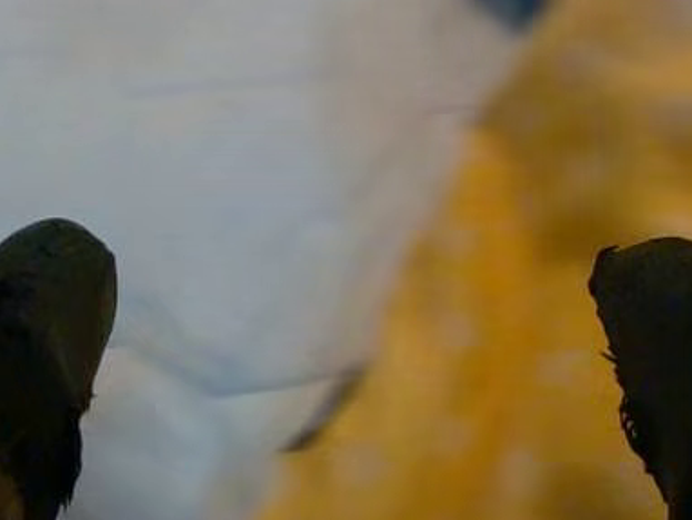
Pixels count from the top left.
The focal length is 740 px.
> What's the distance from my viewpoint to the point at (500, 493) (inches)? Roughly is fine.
Maybe 7 in.
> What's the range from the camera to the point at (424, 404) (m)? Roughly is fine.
That's 0.20 m.
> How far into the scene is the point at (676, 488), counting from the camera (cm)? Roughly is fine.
I'd estimate 9 cm.
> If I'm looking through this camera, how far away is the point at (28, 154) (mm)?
Approximately 251 mm.
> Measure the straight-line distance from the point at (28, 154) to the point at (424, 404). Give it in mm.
About 162 mm apart.
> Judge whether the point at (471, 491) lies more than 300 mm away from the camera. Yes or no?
No.
